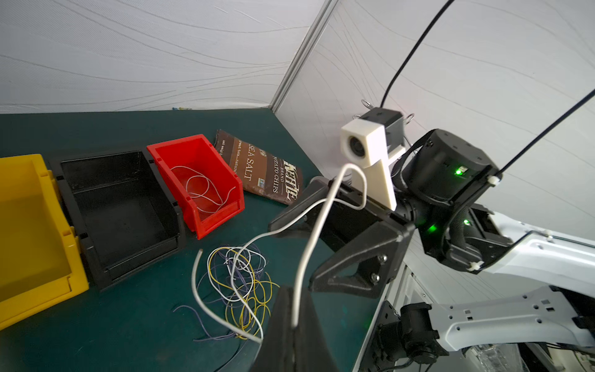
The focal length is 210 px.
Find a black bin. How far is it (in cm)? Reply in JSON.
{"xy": [125, 212], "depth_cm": 36.4}
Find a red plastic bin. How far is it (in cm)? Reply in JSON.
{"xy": [191, 152], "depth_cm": 46.5}
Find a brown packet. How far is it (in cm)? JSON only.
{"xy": [271, 179], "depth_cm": 58.1}
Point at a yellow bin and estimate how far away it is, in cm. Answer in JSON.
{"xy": [46, 244], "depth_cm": 29.0}
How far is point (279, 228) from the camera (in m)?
0.174
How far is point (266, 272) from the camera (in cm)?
44.3
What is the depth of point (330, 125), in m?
0.774
